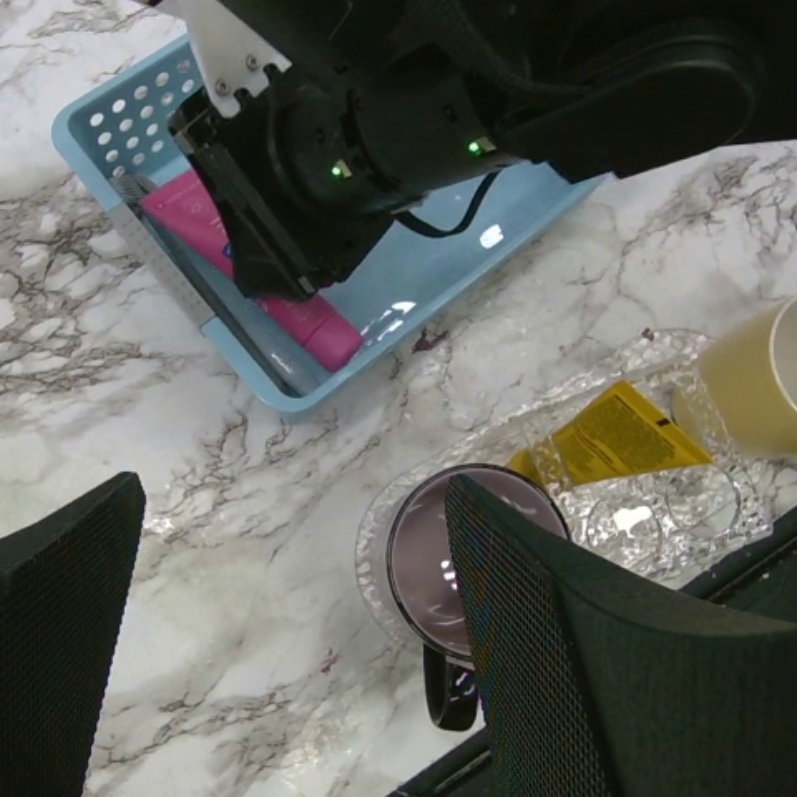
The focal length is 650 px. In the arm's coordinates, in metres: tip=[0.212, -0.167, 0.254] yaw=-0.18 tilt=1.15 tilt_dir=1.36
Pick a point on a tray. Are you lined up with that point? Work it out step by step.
Tray: at (108, 133)
Spot straight below the gripper: (281, 551)
Error right in the image ≈ -0.105 m
Error up in the image ≈ 0.231 m
Image right, in the arm's axes = (cos(yaw), sin(yaw)) = (cos(-0.18), sin(-0.18)) = (0.984, -0.179)
Image up, in the arm's axes = (-sin(yaw), cos(yaw)) = (0.179, 0.984)
Move = error right × image right + error up × image up = -0.105 × (0.984, -0.179) + 0.231 × (0.179, 0.984) = (-0.062, 0.246) m
Goal = tip + move = (0.212, -0.167) + (-0.062, 0.246) = (0.150, 0.079) m
Distance to move = √((-0.062)² + 0.246²) = 0.254 m
Lined up (within 0.02 m)? 0.254 ≥ 0.02, so no
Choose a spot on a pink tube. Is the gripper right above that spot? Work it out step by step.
Pink tube: at (181, 206)
Spot straight below the gripper: (281, 551)
Error right in the image ≈ -0.062 m
Error up in the image ≈ 0.189 m
Image right, in the arm's axes = (cos(yaw), sin(yaw)) = (cos(-0.18), sin(-0.18)) = (0.984, -0.179)
Image up, in the arm's axes = (-sin(yaw), cos(yaw)) = (0.179, 0.984)
Move = error right × image right + error up × image up = -0.062 × (0.984, -0.179) + 0.189 × (0.179, 0.984) = (-0.027, 0.197) m
Goal = tip + move = (0.212, -0.167) + (-0.027, 0.197) = (0.185, 0.030) m
Distance to move = √((-0.027)² + 0.197²) = 0.199 m
Lined up (within 0.02 m)? 0.199 ≥ 0.02, so no
